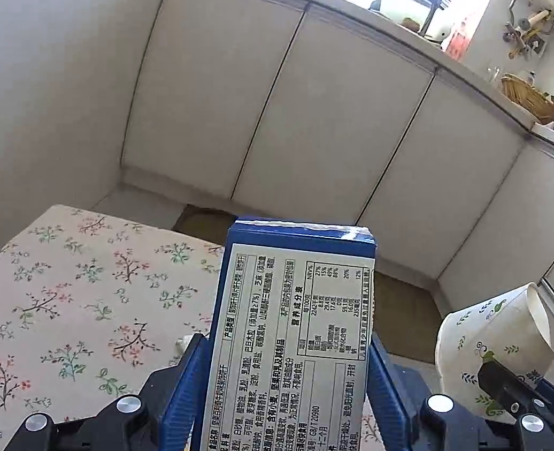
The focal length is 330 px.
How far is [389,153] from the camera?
925 mm

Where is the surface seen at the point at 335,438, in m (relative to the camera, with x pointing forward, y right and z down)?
(0.088, 0.018, 0.067)

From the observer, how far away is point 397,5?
1013 millimetres

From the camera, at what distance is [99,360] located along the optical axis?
0.917ft

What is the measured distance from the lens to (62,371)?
25.0cm

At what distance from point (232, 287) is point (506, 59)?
174.8cm

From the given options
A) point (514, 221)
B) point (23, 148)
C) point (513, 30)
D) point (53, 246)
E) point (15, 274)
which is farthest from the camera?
point (513, 30)

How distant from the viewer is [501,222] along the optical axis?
2.878 ft

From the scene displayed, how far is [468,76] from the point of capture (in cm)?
77.5

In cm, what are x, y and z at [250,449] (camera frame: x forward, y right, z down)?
(8.6, -0.9, 7.0)

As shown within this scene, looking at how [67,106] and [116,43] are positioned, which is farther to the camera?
[116,43]

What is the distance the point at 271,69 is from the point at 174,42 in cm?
29.3

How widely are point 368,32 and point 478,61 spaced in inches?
33.79

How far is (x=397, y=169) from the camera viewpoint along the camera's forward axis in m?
0.95

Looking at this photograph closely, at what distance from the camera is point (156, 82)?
2.833ft

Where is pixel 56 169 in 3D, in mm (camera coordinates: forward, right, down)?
(630, -505, -141)

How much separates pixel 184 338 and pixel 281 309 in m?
0.26

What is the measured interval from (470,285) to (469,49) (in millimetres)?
1091

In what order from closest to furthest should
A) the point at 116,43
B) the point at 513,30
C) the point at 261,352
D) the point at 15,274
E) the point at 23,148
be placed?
1. the point at 261,352
2. the point at 15,274
3. the point at 23,148
4. the point at 116,43
5. the point at 513,30

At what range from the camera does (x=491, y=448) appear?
5.4 centimetres

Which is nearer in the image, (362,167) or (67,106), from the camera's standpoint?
(67,106)

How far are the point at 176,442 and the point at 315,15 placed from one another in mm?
933

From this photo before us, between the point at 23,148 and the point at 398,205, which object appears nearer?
the point at 23,148
